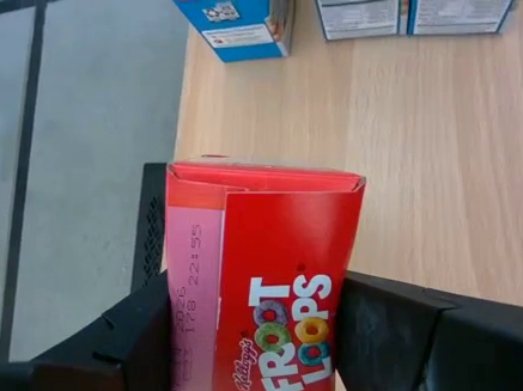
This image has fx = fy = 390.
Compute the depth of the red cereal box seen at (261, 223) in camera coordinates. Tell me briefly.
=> Depth: 7.5 centimeters.
